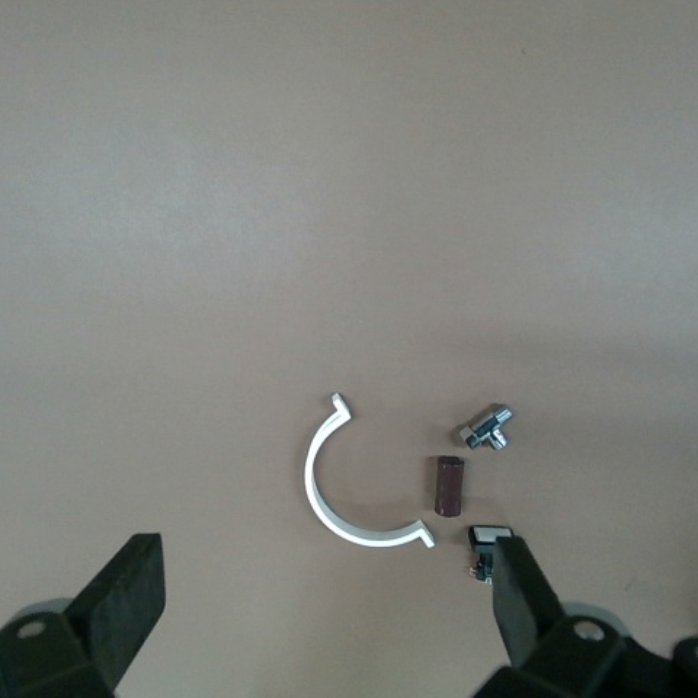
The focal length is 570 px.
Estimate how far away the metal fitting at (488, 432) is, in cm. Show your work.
Actual size ≈ 5.8 cm
Endpoints: (470, 447), (513, 414)
Apparent size = √((513 - 470)² + (447 - 414)²) = 54 px
Distance from the camera = focal length · actual size / apparent size = 570 · 5.8 / 54 = 61.2 cm
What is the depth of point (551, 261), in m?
0.600
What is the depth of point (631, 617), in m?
0.663
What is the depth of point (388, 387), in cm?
61.9
